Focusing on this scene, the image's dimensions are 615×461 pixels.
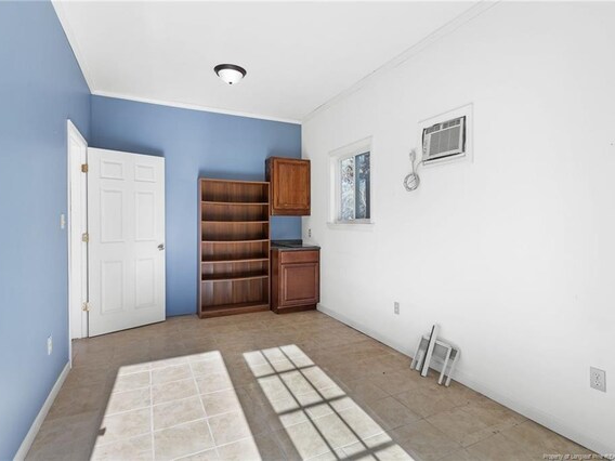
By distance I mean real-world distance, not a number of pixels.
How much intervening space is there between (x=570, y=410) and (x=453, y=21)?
9.32ft

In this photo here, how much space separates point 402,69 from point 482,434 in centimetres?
305

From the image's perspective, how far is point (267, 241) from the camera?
4955mm

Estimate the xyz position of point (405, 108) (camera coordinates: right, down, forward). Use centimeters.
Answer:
(93, -116, 324)

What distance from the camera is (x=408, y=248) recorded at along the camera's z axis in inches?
128

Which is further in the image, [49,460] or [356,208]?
[356,208]

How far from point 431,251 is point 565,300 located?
109 cm

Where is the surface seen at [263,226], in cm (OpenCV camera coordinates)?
(-66, -6, 516)

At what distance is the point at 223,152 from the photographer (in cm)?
500

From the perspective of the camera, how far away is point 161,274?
443 centimetres

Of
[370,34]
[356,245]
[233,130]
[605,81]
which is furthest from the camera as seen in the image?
[233,130]

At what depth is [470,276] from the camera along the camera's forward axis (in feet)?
8.59

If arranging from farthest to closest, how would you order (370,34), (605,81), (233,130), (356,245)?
1. (233,130)
2. (356,245)
3. (370,34)
4. (605,81)

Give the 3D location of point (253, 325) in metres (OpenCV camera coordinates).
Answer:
(-0.66, 1.17, 4.23)

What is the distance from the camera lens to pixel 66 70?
2.95m

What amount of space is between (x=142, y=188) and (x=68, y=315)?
5.90ft

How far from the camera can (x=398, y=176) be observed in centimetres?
334

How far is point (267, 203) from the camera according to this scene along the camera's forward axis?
16.2 feet

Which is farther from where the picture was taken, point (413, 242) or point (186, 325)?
point (186, 325)

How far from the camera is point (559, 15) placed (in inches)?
79.5

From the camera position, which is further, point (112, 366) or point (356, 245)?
point (356, 245)

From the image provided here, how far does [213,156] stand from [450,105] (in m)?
3.34

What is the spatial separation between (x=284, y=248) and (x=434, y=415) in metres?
2.92
